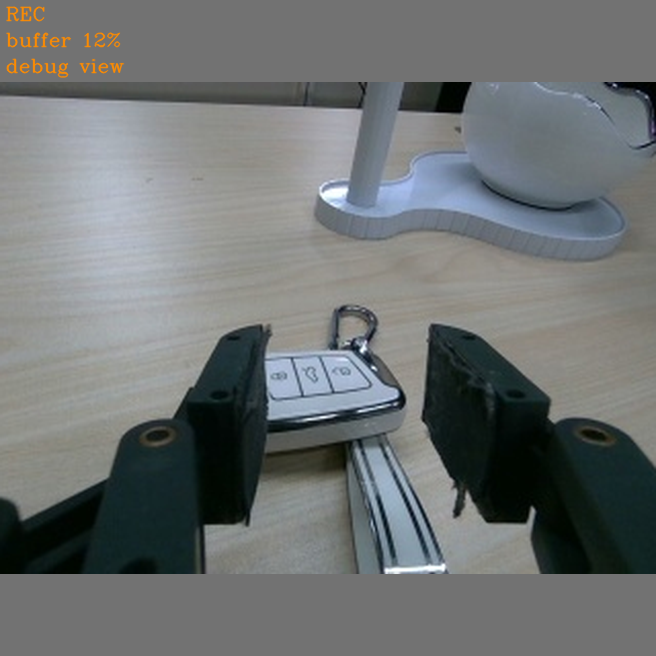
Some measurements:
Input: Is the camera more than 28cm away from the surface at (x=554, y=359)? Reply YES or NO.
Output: NO.
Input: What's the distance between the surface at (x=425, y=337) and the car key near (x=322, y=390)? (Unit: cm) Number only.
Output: 8.5
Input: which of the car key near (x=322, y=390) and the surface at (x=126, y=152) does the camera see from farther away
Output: surface at (x=126, y=152)
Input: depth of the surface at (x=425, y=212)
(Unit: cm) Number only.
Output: 29.6
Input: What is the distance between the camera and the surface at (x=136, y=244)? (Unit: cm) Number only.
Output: 23.6
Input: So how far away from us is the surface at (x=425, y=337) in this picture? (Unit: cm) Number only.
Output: 21.4
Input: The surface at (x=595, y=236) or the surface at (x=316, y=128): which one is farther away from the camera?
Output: surface at (x=316, y=128)
